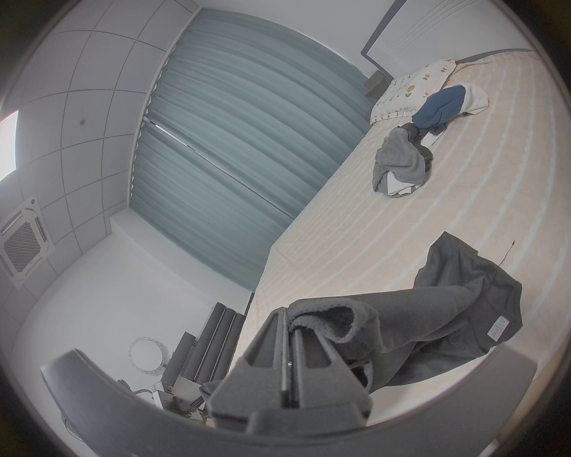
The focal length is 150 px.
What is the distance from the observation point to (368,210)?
51.8 cm

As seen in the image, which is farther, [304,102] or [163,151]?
[163,151]

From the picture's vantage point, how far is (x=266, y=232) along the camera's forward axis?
195.5 cm

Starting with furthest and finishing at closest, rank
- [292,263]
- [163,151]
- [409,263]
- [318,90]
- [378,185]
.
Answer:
[163,151]
[318,90]
[292,263]
[378,185]
[409,263]

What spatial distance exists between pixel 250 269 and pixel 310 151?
1.825m

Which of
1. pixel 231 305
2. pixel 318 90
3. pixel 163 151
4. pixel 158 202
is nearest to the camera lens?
pixel 318 90

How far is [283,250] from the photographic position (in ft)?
3.867

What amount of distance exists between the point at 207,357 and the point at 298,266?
197.3 cm

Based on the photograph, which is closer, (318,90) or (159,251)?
(318,90)

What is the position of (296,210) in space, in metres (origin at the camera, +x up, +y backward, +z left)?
(0.216, -1.764, -0.133)

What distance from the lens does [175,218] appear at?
2045 mm

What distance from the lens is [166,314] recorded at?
178.1cm

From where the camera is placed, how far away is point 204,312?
7.029 ft

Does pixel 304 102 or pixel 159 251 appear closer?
pixel 304 102

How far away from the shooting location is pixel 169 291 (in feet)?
6.650

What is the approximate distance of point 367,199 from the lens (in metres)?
0.567

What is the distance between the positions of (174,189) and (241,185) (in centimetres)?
103.6

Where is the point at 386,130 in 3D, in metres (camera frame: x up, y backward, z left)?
(0.593, -0.726, -0.611)

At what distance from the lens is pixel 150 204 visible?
198.5 cm

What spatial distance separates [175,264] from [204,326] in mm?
1089

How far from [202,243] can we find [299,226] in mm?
1734

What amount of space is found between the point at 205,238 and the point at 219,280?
81.9 cm

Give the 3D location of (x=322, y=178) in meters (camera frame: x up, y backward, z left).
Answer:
(0.529, -1.555, -0.398)
